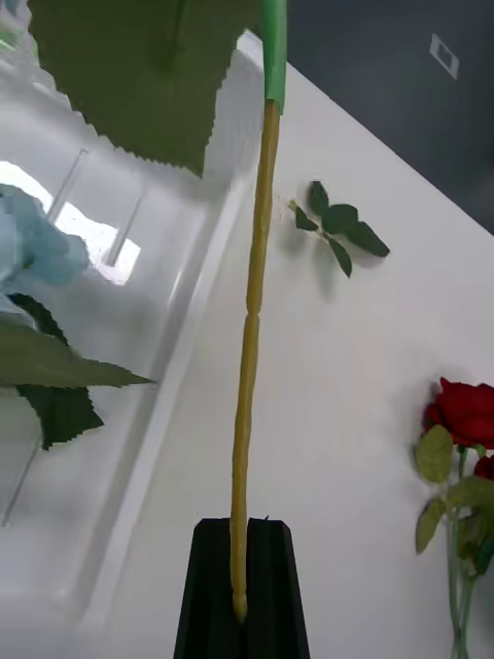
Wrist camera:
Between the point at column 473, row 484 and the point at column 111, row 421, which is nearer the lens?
the point at column 111, row 421
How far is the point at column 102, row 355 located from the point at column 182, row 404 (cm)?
approximately 7.2 centimeters
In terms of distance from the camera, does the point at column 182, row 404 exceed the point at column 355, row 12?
no
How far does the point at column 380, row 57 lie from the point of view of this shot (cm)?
approximately 187.1 centimeters
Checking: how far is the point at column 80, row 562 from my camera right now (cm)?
approximately 25.6 centimeters
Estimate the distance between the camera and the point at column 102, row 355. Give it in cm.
approximately 28.1 centimeters
